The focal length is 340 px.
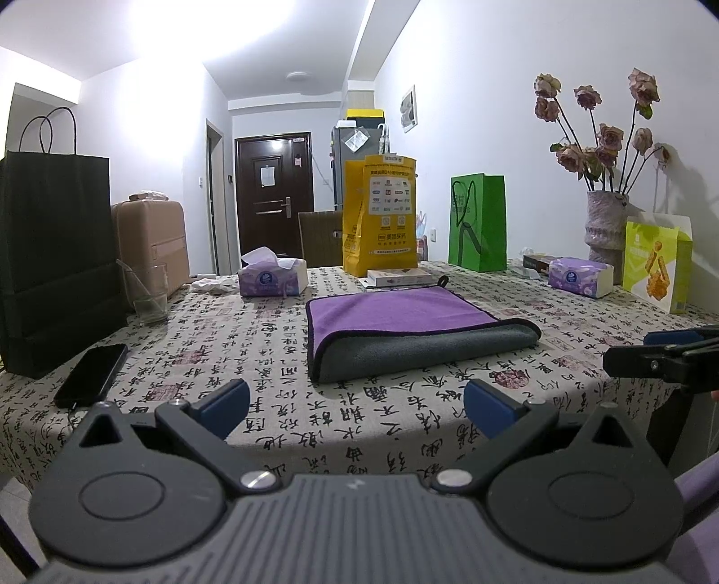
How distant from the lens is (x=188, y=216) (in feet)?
9.368

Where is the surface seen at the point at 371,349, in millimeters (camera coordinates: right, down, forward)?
(15, 53, 355)

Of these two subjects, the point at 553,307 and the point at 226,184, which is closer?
the point at 553,307

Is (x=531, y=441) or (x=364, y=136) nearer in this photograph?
(x=531, y=441)

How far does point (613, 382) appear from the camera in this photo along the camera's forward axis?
29.1 cm

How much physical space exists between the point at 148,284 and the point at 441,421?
0.550 meters

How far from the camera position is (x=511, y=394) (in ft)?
0.971

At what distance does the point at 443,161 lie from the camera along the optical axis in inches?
78.22

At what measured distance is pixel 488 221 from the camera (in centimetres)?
84.1

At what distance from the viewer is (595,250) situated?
28.25 inches

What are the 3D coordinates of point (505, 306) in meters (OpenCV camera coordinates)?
(0.267, 0.012, 0.565)

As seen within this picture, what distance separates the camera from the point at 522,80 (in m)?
1.031

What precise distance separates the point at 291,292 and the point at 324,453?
0.479 metres

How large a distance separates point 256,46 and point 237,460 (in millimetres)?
3838

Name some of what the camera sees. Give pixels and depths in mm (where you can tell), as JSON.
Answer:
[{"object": "black paper bag", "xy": [54, 260]}, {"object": "yellow bag", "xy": [380, 215], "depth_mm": 806}, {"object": "purple towel", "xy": [400, 309], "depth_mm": 566}, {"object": "black phone", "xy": [92, 375], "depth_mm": 317}, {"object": "small box", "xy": [398, 276], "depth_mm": 739}, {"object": "flower vase", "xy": [607, 228], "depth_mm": 658}]

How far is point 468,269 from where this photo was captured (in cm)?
90.0

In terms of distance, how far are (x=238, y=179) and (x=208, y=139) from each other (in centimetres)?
125.0

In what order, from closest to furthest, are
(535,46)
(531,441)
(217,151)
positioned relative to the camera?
(531,441), (535,46), (217,151)
